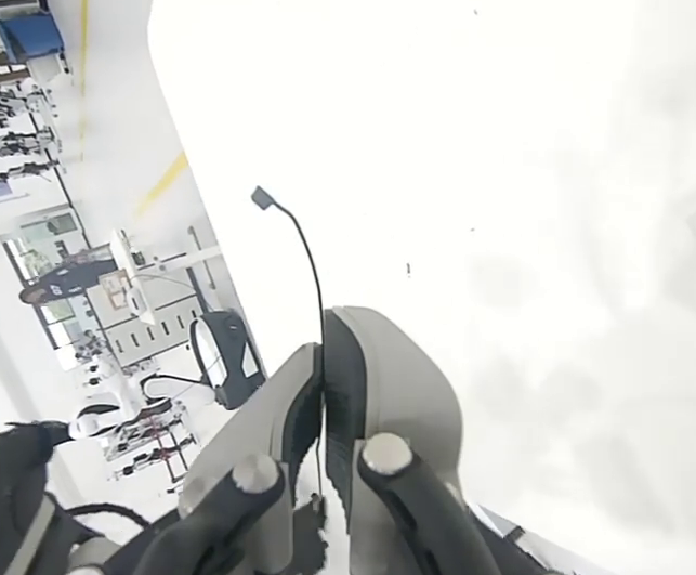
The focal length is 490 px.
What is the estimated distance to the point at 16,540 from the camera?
0.542 ft

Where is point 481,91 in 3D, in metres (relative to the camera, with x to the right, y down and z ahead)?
(0.068, -0.099, 0.267)

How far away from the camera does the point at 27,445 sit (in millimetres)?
176

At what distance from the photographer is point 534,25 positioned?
0.233 metres

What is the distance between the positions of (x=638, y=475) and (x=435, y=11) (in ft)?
0.882

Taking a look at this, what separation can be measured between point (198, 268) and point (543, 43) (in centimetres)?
347.7

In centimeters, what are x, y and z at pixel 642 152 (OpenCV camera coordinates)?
(11.8, -5.3, 21.0)

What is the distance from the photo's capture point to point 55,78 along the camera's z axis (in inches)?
189.19

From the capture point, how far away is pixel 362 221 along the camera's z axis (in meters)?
0.403

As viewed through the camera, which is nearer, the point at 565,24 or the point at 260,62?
the point at 565,24

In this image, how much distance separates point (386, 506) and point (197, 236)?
3481 mm

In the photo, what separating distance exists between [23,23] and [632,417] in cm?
557.8

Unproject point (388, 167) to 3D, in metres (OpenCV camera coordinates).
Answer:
(0.026, -0.081, 0.351)

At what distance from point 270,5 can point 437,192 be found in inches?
8.88

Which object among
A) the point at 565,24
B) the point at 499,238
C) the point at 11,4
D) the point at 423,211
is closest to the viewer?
the point at 565,24

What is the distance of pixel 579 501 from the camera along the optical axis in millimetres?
298

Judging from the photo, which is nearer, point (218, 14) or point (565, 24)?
point (565, 24)

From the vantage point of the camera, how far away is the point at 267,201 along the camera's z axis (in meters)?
0.545

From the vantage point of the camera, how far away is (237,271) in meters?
0.731

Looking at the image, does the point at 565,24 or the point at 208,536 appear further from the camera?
the point at 565,24

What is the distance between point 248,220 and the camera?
0.619 meters

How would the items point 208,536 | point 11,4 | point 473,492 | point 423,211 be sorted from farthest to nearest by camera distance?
point 11,4 → point 473,492 → point 423,211 → point 208,536

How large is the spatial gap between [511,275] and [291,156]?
0.259 meters
